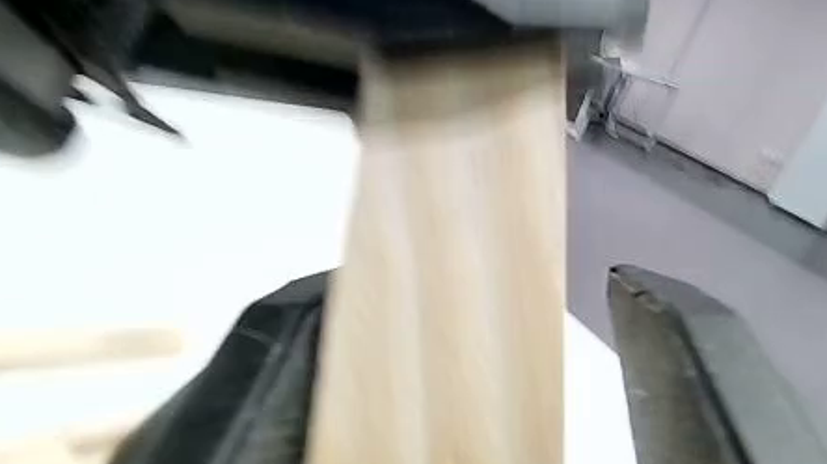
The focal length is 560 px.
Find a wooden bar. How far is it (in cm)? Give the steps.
Location: (446, 377)
Edge pixels: (320, 348), (563, 350)
Size in pixels = √((563 − 320)² + (350 − 348)²) = 243 px
Actual size ≈ 3.1 cm
Depth = focal length × actual size / size in pixels = 560 × 3.1 / 243 = 7.1 cm
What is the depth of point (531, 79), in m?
0.082
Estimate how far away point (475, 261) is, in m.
0.077
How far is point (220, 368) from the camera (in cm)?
6.4
